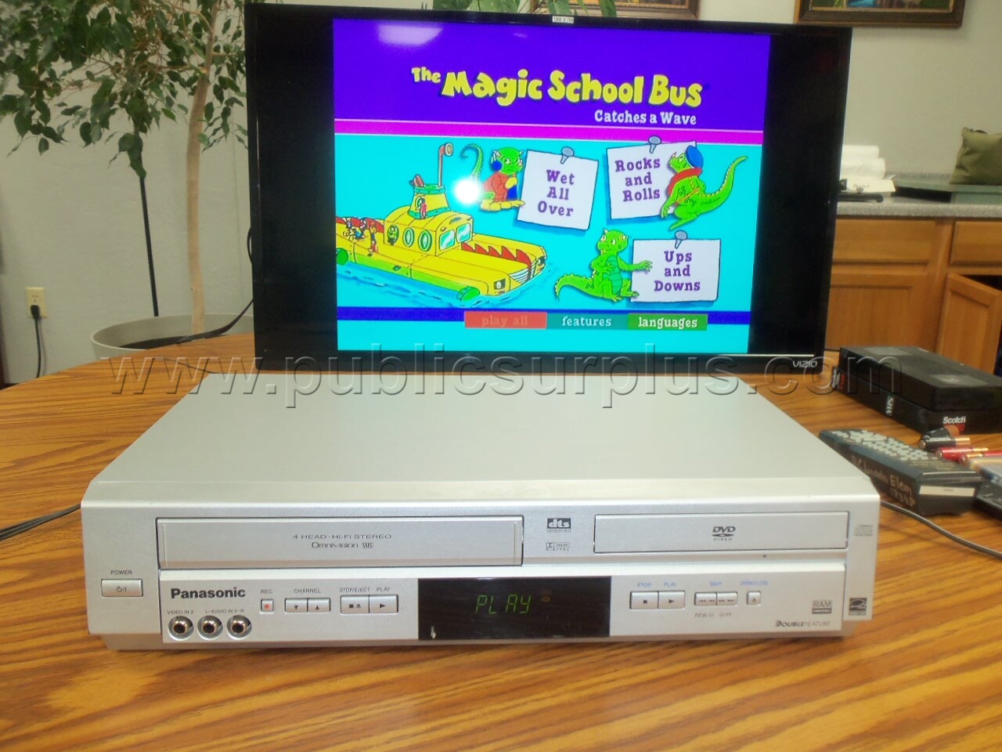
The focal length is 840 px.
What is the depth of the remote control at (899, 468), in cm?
74.3
